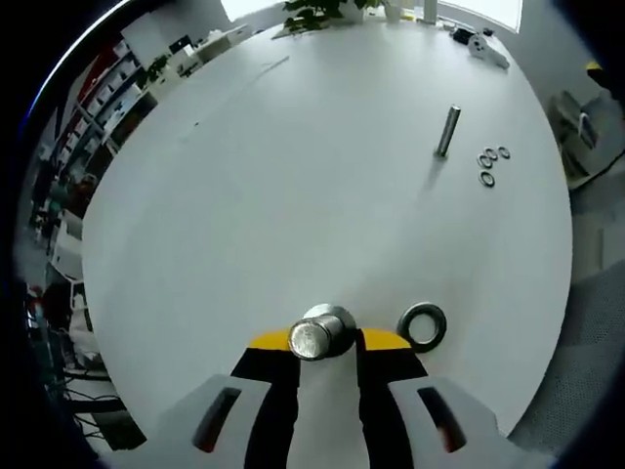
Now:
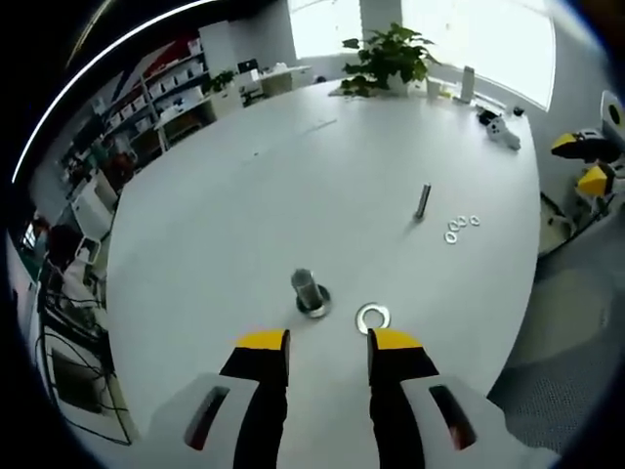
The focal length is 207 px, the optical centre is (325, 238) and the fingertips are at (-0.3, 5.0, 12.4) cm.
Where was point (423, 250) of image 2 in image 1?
[459, 199]
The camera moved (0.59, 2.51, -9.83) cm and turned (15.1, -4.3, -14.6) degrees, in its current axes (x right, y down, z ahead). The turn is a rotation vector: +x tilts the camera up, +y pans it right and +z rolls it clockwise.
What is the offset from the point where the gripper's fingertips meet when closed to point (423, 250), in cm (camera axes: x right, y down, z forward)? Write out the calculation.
Same point in image 1: (459, 199)
Lens distortion: too large to triangulate
Depth by eye ≈ 24.3 cm
Right of the camera ≈ 12.4 cm
Down from the camera ≈ 1.6 cm
Offset = (right, down, depth) − fingertips = (12.4, 1.6, 24.3) − (-0.3, 5.0, 12.4) = (12.7, -3.4, 11.9) cm
Between the fingers? no
